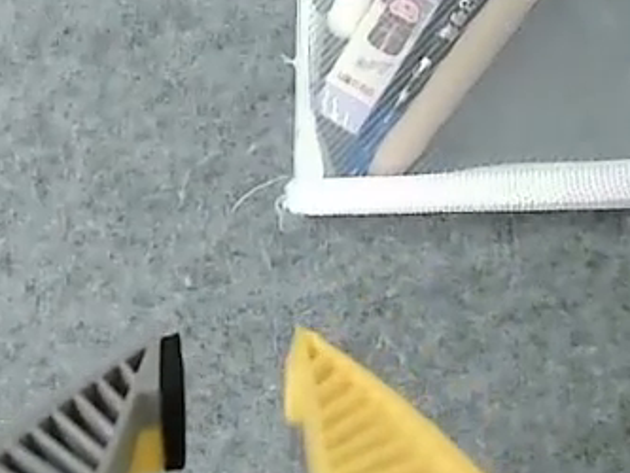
### Find the depth of the spot at pixel (173, 358). I need it in metres.
Approximately 0.128 meters.

### What's the range from the camera to the spot at pixel (55, 12) in metres?
Approximately 0.260 meters.

### How far away does the spot at pixel (245, 140) sit from the point where this was shot in metres?
Approximately 0.263 meters.

### how far away is the spot at pixel (157, 142) from the spot at pixel (173, 358)
I need it in metres.
Approximately 0.145 meters.

